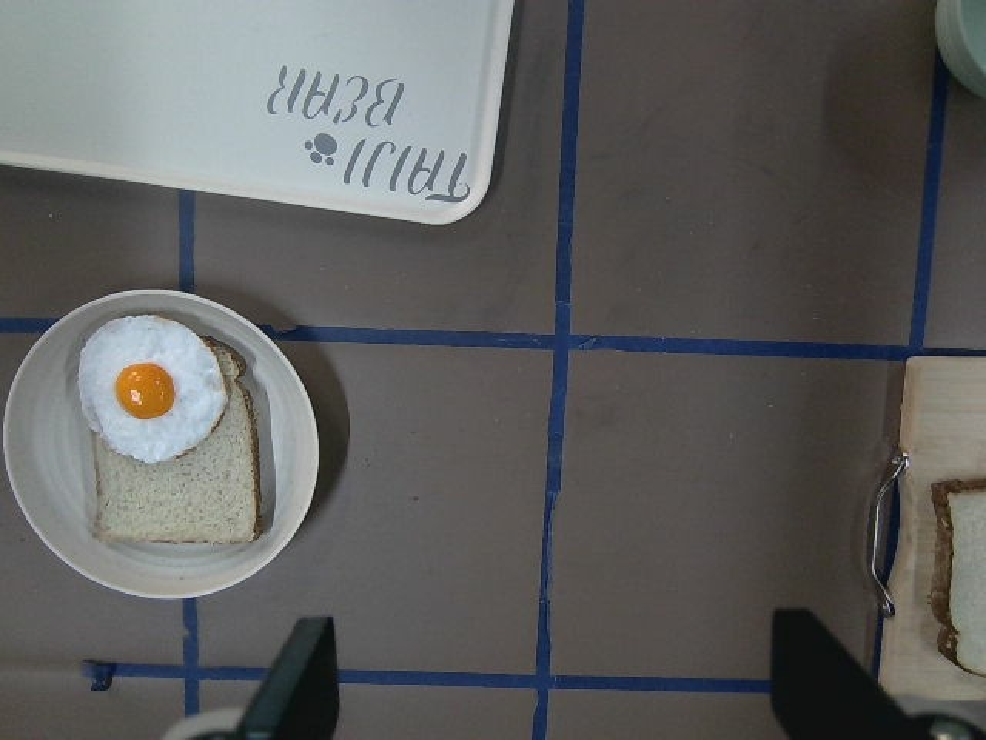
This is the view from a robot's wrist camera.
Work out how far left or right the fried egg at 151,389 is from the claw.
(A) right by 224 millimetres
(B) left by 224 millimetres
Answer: B
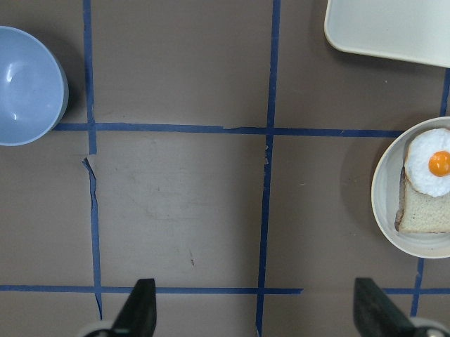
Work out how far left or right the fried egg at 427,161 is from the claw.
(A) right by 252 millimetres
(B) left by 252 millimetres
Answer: A
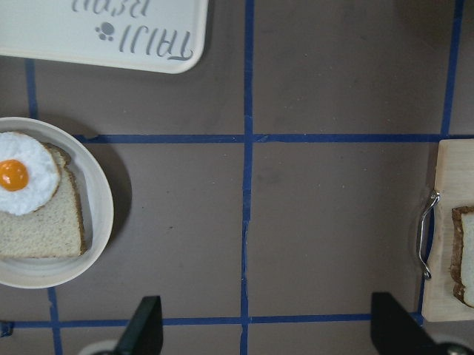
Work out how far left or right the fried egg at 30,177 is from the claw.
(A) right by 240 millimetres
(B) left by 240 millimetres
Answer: B
